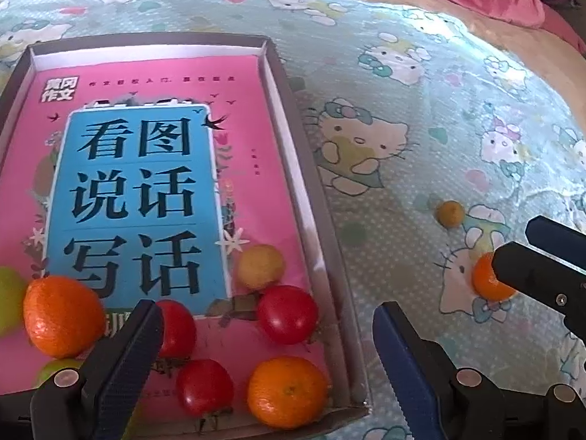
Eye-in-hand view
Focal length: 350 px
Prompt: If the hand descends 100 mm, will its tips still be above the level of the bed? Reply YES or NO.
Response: NO.

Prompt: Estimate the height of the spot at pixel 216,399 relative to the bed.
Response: 27 mm.

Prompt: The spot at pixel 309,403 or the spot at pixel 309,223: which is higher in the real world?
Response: The spot at pixel 309,403.

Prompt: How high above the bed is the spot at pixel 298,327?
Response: 28 mm.

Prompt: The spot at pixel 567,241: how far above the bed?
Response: 99 mm.

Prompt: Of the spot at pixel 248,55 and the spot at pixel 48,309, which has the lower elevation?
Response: The spot at pixel 248,55.

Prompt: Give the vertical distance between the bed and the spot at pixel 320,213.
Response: 27 mm.

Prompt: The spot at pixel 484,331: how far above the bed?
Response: 0 mm.

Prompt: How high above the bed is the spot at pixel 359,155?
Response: 0 mm.

